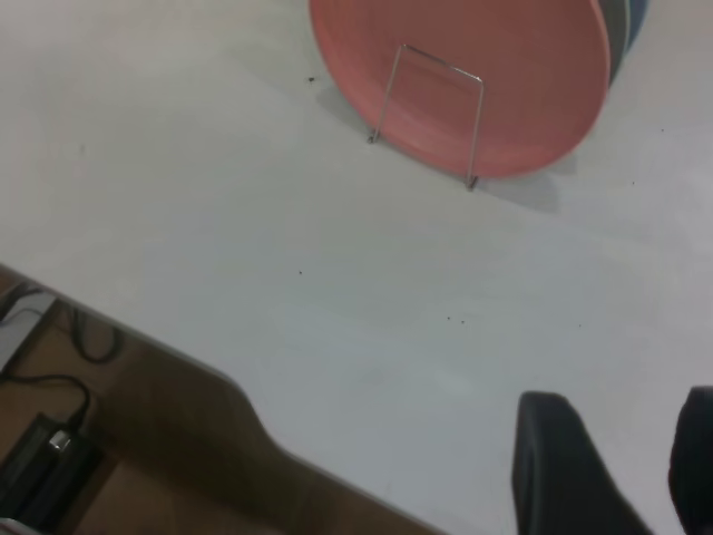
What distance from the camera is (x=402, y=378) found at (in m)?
0.43

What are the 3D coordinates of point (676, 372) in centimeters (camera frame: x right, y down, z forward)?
(20.9, 6.4, 43.9)

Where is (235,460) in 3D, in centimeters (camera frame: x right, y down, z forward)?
(-21.9, 35.9, 129.9)

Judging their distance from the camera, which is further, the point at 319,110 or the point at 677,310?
the point at 319,110

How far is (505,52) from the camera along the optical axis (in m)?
0.44

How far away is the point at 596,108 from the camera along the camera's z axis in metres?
0.41

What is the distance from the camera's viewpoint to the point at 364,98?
503mm

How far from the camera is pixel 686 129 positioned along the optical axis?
20.70 inches

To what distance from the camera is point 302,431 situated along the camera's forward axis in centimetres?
41.7

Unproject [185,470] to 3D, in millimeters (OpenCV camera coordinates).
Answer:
(-312, 375, 1290)

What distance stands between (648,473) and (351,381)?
18.7 centimetres

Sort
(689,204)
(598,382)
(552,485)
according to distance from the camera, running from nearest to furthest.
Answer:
(552,485) < (598,382) < (689,204)

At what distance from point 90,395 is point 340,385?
1070mm

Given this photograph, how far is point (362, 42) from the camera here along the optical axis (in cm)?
48.4

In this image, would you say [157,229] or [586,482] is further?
[157,229]

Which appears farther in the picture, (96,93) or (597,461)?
(96,93)

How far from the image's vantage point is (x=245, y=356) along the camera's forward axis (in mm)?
437

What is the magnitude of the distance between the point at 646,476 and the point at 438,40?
0.31 meters

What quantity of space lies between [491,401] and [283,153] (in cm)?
23.4

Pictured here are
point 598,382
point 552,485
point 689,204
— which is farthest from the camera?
point 689,204

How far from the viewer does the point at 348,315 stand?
451mm

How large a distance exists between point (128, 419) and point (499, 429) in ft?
3.51

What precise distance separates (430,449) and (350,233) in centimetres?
15.8
